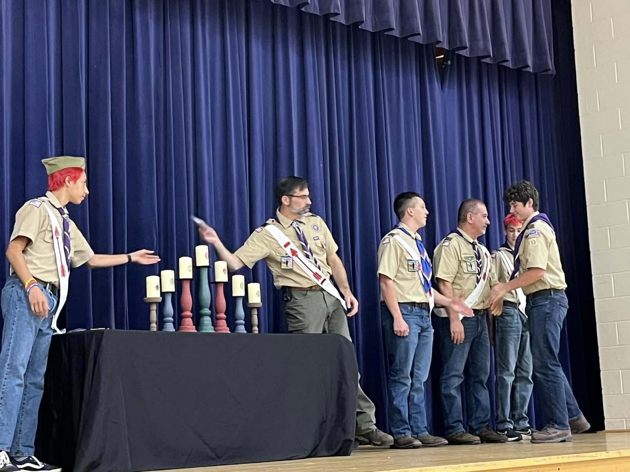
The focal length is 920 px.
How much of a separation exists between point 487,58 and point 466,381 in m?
2.23

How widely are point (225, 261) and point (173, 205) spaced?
0.53 meters

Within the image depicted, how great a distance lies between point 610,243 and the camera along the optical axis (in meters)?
6.54

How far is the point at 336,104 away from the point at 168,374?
102 inches

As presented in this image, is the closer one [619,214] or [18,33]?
[18,33]

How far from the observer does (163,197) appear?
497 centimetres

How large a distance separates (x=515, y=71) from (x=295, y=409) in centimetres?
376

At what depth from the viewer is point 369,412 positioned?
4.92m

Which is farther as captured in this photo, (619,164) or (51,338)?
(619,164)

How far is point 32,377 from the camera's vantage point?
379 cm

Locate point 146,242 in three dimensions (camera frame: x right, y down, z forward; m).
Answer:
(-0.88, 0.04, 4.79)

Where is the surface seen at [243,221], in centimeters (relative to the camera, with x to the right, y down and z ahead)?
(-41, -9, 524)

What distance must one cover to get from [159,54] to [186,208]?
0.87 meters

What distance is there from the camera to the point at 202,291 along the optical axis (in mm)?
4407

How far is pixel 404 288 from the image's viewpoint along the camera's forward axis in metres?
5.10

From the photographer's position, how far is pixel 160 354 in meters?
3.74

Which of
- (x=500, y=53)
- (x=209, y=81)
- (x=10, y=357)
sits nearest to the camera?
(x=10, y=357)

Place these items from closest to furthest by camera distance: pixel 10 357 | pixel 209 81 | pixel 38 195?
pixel 10 357
pixel 38 195
pixel 209 81

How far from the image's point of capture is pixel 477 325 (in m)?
5.42

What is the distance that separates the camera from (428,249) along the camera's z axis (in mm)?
6088

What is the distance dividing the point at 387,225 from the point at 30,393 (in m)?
2.75

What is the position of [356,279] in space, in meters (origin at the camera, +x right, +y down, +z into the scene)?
(0.25, 0.27, 5.66)

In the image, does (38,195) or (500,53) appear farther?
(500,53)
